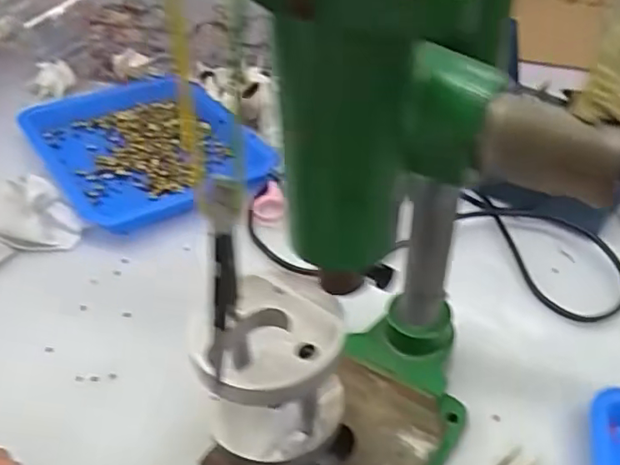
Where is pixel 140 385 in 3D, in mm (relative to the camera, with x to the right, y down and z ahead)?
(-110, 103, 401)

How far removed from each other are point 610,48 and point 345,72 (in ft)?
0.264

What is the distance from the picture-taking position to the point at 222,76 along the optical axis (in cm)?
66.1

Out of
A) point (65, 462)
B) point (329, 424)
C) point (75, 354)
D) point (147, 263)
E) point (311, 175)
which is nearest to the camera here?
point (311, 175)

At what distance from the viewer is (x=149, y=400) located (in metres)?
0.393

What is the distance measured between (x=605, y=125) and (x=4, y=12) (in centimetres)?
72.9

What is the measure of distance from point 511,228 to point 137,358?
0.328 m

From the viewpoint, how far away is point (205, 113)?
0.648 m

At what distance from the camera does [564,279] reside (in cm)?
44.7

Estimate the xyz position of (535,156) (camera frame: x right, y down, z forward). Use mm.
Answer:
(70, -24, 172)

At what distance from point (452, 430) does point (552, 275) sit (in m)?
0.175

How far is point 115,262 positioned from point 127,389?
12.5 centimetres

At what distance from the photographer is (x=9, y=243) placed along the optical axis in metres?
0.504

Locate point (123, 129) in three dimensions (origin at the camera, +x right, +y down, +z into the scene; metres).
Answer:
(-0.184, -0.102, 0.641)

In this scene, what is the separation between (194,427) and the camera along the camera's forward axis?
1.204ft

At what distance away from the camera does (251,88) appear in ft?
2.057

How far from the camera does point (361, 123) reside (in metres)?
0.203

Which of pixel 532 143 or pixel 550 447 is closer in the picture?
pixel 532 143

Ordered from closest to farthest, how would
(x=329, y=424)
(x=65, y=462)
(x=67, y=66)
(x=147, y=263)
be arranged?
(x=329, y=424), (x=65, y=462), (x=147, y=263), (x=67, y=66)

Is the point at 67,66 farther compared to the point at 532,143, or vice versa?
the point at 67,66

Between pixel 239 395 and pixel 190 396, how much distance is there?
130mm

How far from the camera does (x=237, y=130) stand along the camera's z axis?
0.620m

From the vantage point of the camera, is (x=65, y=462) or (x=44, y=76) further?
(x=44, y=76)
